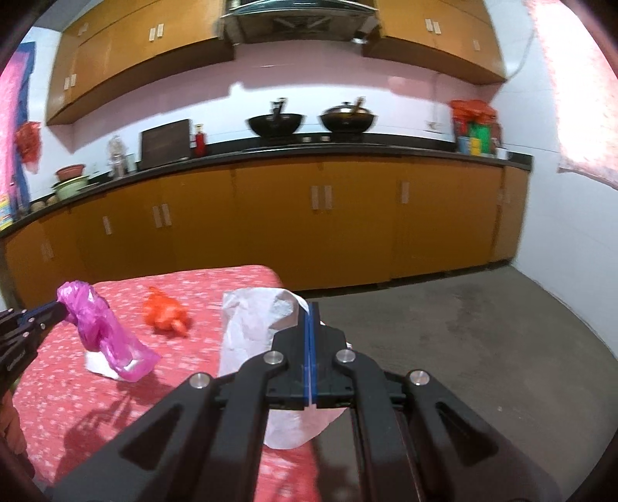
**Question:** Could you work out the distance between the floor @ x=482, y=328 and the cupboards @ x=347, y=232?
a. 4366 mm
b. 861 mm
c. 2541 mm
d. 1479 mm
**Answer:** b.

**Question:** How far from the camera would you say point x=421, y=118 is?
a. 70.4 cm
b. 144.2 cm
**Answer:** b.

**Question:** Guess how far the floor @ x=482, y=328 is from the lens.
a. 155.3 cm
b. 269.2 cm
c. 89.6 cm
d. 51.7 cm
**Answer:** c.

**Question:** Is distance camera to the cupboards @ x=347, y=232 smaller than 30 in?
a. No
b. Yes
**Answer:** a.

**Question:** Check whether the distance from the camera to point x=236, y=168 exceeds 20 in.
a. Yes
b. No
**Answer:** a.

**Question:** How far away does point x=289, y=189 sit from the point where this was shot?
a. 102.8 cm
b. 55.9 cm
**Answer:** a.

